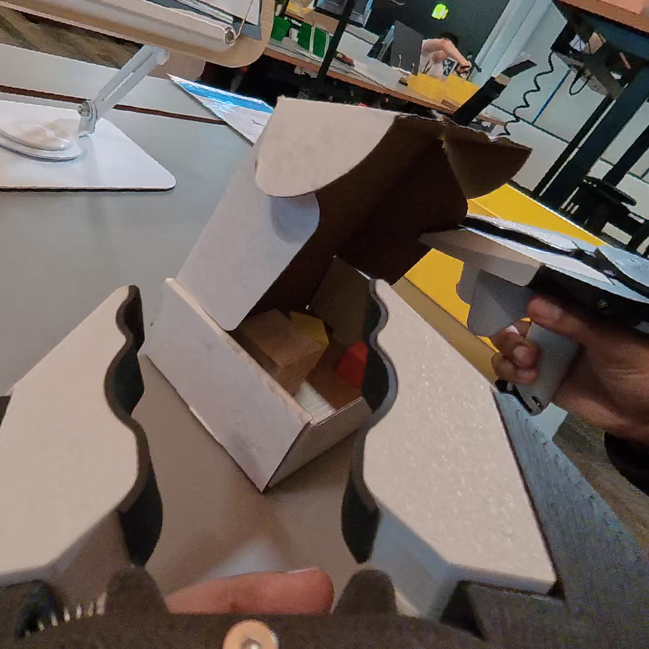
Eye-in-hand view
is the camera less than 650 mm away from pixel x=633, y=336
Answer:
yep
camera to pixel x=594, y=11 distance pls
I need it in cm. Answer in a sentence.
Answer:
From the lens, pixel x=594, y=11 is about 153.2 cm away.
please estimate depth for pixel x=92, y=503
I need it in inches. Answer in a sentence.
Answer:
Pixel x=92, y=503 lies at roughly 2.5 in from the camera.
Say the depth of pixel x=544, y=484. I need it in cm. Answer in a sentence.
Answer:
Measured from the camera, pixel x=544, y=484 is 7.9 cm away.
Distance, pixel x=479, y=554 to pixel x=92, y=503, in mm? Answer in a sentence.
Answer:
Between pixel x=479, y=554 and pixel x=92, y=503, the distance is 56 mm.
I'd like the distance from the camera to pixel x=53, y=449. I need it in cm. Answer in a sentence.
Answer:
Seen from the camera, pixel x=53, y=449 lies at a depth of 7.2 cm.
